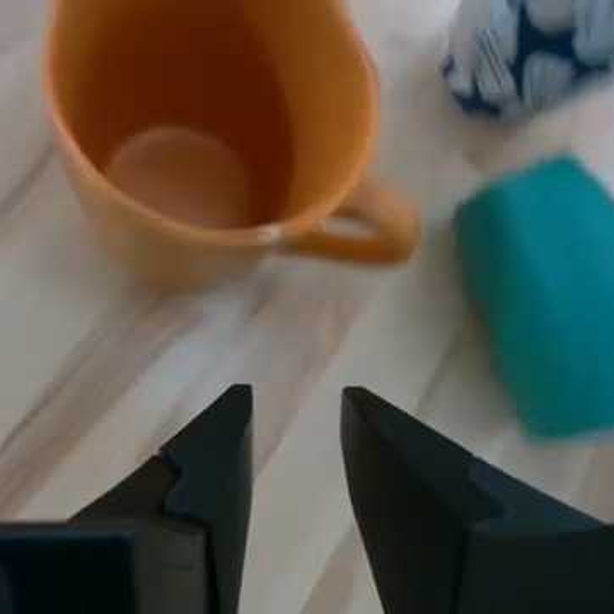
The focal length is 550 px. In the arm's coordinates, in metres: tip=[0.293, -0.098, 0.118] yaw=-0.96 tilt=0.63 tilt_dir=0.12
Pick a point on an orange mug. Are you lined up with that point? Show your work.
Orange mug: pixel (208, 139)
Where the gripper would land if it went straight down: (181, 416)
Error right in the image ≈ 0.005 m
Error up in the image ≈ 0.112 m
Image right, in the arm's axes = (cos(yaw), sin(yaw)) = (cos(-0.96), sin(-0.96)) = (0.574, -0.819)
Image up, in the arm's axes = (-sin(yaw), cos(yaw)) = (0.819, 0.574)
Move = error right * image right + error up * image up = 0.005 * (0.574, -0.819) + 0.112 * (0.819, 0.574) = (0.095, 0.060) m
New position = tip + move = (0.293, -0.098) + (0.095, 0.060) = (0.388, -0.038) m
Length of the move = sqrt(0.095^2 + 0.060^2) = 0.112 m
Lined up (within 0.02 m)? 0.112 >= 0.02, so no
